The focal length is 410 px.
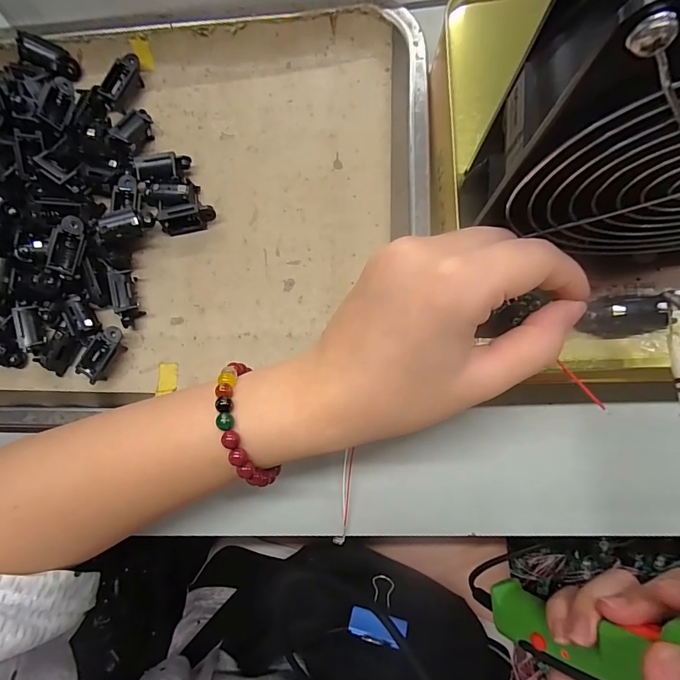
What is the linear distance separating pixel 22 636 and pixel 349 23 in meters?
0.377

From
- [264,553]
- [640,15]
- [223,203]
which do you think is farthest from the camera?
[264,553]

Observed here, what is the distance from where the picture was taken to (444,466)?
24.5 cm

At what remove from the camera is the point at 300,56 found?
28.5 cm

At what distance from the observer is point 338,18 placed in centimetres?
27.5

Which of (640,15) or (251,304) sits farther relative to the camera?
(251,304)

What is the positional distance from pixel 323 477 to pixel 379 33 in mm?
275

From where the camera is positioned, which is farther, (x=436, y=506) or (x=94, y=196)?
(x=94, y=196)

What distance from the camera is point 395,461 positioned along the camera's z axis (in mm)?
242

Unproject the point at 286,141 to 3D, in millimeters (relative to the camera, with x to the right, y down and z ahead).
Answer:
(-36, -126, 276)

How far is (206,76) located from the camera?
0.287 metres

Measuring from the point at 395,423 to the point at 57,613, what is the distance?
0.191 metres

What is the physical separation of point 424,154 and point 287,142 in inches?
3.45

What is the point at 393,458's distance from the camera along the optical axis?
24.2 cm

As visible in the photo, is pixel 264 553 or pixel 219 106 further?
pixel 264 553

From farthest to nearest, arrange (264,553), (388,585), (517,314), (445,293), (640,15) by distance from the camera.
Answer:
(264,553), (388,585), (517,314), (445,293), (640,15)

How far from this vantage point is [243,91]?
0.934ft

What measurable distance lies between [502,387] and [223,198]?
20.3 centimetres

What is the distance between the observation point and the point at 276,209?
0.268 meters

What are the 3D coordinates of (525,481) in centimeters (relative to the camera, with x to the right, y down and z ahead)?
(10.6, 8.4, 24.3)

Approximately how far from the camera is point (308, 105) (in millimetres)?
281

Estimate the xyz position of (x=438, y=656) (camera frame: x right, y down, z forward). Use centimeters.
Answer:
(8.5, 27.9, 34.4)

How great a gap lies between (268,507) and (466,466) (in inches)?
4.78
